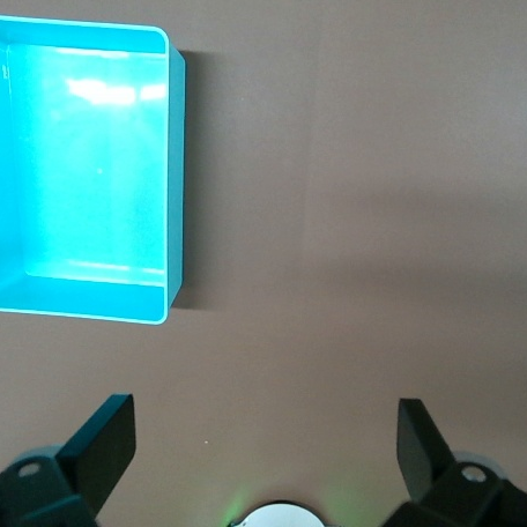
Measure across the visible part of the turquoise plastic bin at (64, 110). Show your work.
True span ~ 32.1 cm
Edge pixels: (54, 314), (59, 21)
Span in pixels = sqrt((59 - 54)**2 + (314 - 21)**2) = 293 px
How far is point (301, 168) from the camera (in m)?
0.573
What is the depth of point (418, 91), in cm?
54.8
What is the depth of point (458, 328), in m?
0.620
